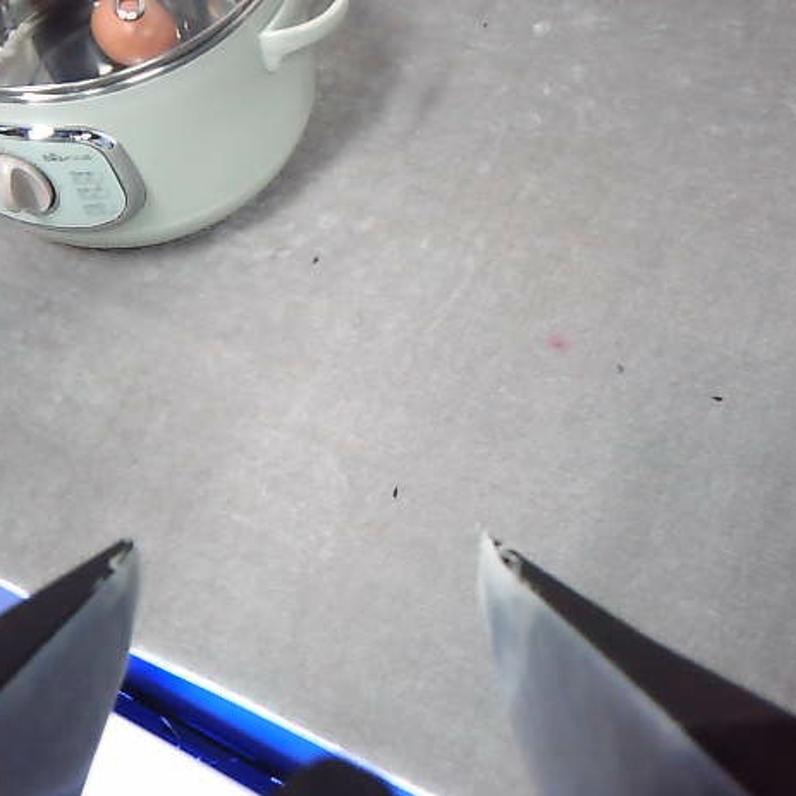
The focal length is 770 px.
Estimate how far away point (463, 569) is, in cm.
39.6
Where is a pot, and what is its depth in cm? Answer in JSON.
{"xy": [129, 145], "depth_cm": 40.5}
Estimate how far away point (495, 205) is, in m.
0.495
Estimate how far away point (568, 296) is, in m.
0.460
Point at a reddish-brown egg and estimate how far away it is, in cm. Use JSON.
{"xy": [134, 28], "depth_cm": 47.7}
